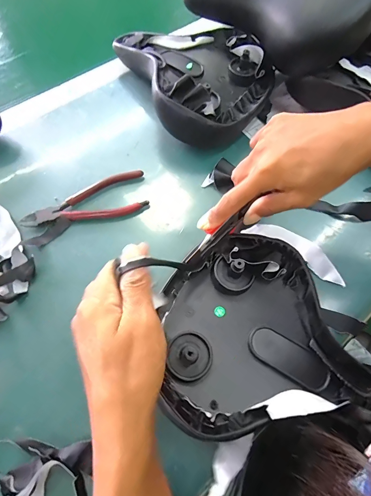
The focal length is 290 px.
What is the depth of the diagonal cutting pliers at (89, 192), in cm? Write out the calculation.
Edges: (23, 225), (140, 170)
Physical size across the view ≈ 16.2 cm
Size in the image = sqrt((140 - 23)^2 + (225 - 170)^2) = 129 px
Distance from the camera = focal length * physical size / size in the image = 290 * 16.2 / 129 = 36.4 cm
